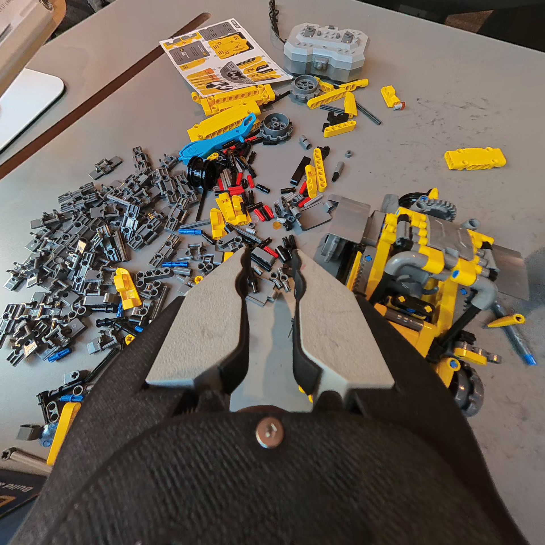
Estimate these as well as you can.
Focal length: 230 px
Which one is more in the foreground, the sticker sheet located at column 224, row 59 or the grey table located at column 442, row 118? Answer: The grey table
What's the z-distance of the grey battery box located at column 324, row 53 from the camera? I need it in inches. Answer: 11.2 in
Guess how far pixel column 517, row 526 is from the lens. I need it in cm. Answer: 15.2 cm
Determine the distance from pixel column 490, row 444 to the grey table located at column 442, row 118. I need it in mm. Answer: 342 mm
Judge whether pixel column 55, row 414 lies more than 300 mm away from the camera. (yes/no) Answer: No
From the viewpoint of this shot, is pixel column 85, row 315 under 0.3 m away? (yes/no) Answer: Yes
